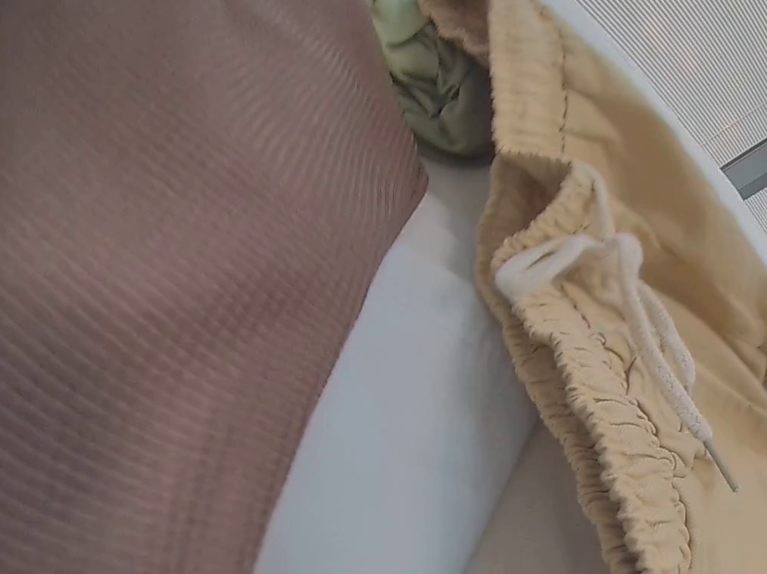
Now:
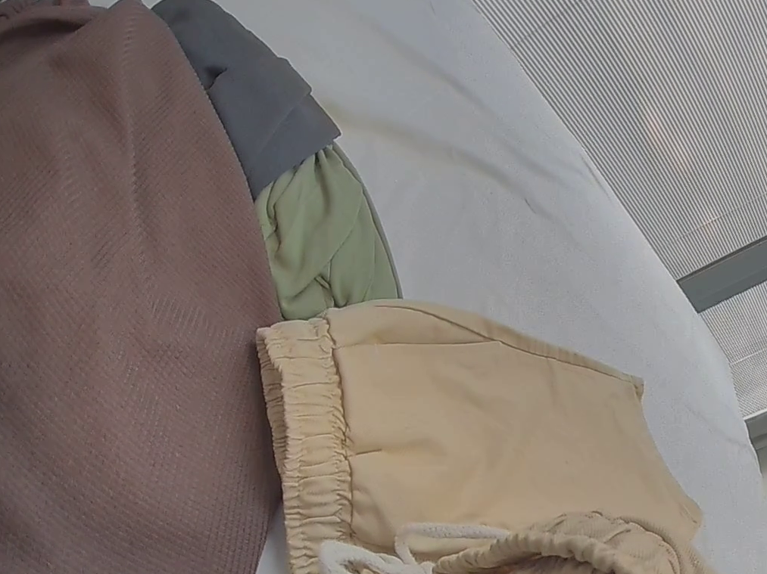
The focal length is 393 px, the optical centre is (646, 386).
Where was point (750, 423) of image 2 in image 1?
out of view
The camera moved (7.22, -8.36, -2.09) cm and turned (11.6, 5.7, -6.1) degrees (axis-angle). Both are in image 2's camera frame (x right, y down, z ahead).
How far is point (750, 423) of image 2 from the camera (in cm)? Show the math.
Same point in image 1: out of view, so can't triangulate
Estimated depth ≈ 215.2 cm
